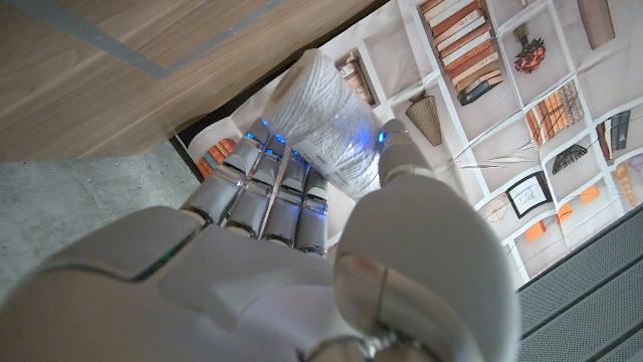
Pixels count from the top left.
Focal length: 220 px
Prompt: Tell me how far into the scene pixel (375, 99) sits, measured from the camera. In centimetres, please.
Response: 57.1

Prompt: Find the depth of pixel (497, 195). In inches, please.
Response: 24.9

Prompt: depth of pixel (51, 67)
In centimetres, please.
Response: 21.3

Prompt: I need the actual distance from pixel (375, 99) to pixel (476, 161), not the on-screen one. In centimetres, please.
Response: 32.6

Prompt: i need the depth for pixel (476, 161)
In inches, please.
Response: 24.1

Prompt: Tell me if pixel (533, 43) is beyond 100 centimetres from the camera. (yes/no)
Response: No.

